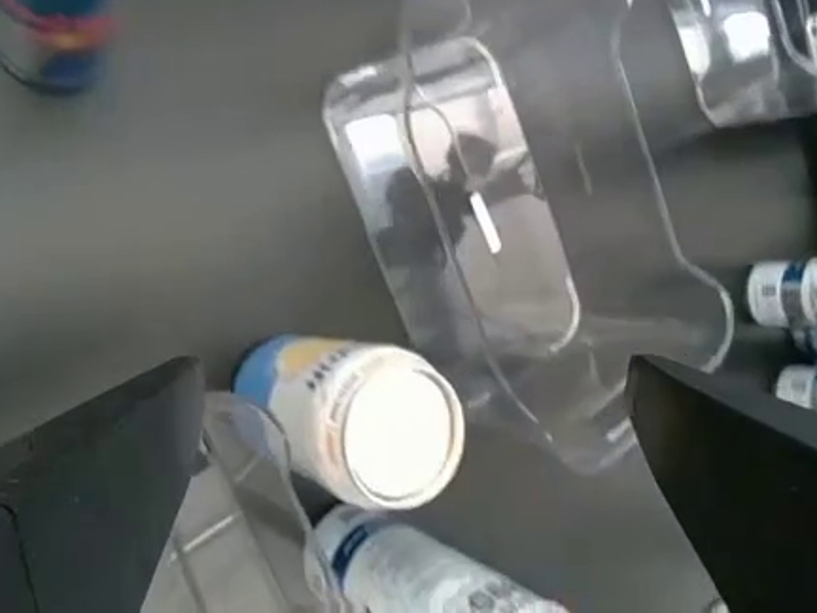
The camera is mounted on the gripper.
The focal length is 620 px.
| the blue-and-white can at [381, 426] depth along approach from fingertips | 0.102 m |
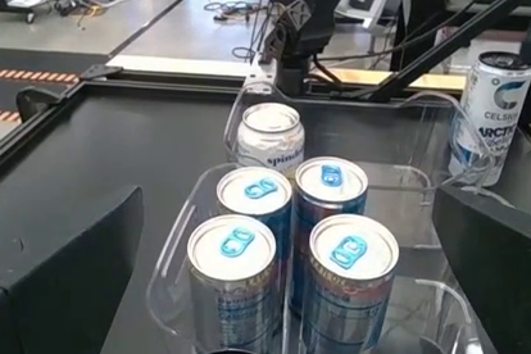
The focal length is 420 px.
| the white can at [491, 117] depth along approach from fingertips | 0.342 m |
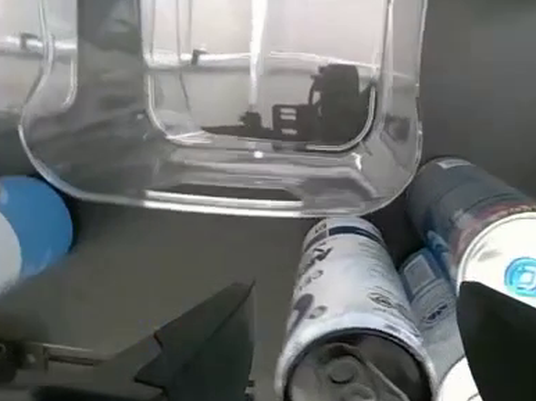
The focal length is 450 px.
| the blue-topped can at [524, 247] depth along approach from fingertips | 0.059 m |
